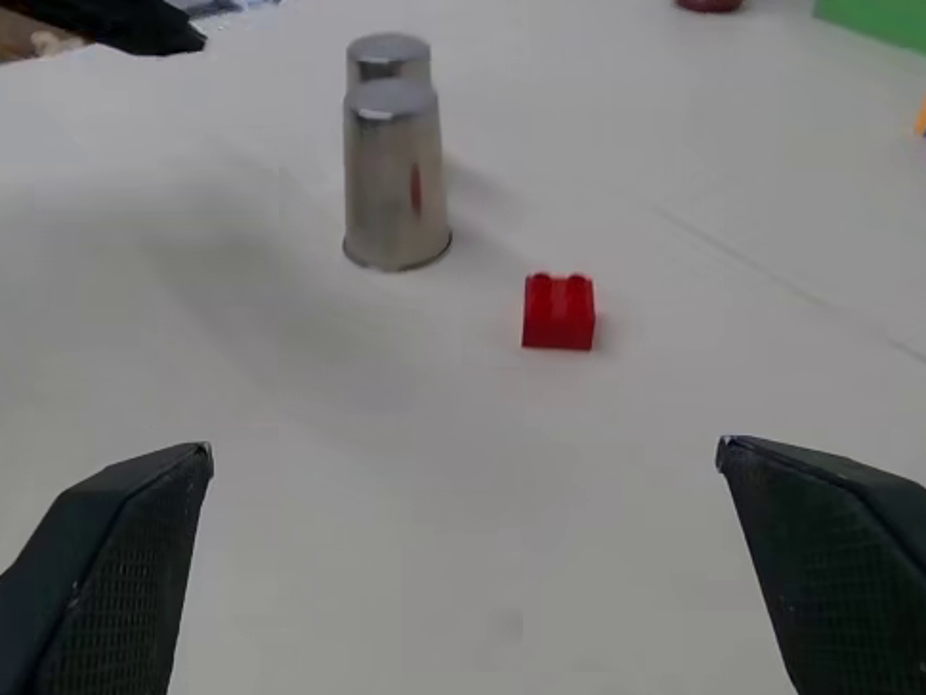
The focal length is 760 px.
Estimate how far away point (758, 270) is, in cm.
36.9
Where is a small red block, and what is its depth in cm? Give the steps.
Location: (560, 302)
Edge pixels: (526, 310), (595, 313)
Apparent span = √((595 - 526)² + (313 - 310)²) = 69 px
Real span ≈ 2.9 cm
Distance = focal length · real span / apparent span = 760 · 2.9 / 69 = 31.9 cm
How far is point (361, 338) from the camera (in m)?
0.340
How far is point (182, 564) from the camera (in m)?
0.091
